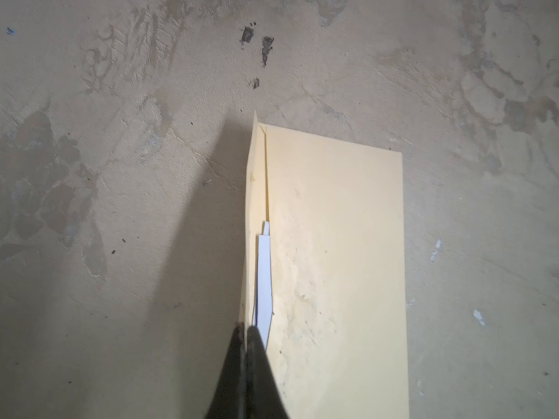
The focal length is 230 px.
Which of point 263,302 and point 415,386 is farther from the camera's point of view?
point 415,386

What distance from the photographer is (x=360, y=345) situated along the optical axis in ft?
0.53

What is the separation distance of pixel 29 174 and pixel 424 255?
0.27 metres

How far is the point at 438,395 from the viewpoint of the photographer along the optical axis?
0.560 feet

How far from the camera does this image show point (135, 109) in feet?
0.49

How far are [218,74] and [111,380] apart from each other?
0.20 metres

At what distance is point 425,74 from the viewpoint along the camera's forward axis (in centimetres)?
19.4

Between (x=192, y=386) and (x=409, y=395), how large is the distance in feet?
0.46

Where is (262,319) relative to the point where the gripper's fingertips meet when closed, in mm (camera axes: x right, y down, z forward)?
(3, 12, 43)

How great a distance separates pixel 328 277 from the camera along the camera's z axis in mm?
160

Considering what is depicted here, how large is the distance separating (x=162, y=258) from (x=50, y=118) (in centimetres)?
11.8

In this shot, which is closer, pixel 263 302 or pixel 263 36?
pixel 263 302

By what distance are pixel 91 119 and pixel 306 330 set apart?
19.3 cm

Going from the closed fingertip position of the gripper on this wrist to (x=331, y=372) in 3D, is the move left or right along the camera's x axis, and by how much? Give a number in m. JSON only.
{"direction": "right", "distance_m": 0.044}

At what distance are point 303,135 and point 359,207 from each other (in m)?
0.06

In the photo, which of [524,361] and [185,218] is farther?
[524,361]

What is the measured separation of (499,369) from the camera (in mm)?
181

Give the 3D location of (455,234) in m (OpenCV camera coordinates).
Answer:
(0.122, 0.016, 0.185)

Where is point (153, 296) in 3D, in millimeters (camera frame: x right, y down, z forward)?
(-80, 52, 141)

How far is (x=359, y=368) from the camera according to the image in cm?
16.0

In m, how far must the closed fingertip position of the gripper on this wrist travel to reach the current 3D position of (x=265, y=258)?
0.06

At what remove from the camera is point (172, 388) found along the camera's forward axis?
138 mm

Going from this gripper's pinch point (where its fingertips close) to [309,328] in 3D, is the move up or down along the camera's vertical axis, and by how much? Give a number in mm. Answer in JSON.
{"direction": "down", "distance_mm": 22}

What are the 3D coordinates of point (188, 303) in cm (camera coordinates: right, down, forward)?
(-5.9, 5.6, 14.5)

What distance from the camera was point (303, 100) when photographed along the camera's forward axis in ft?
0.57
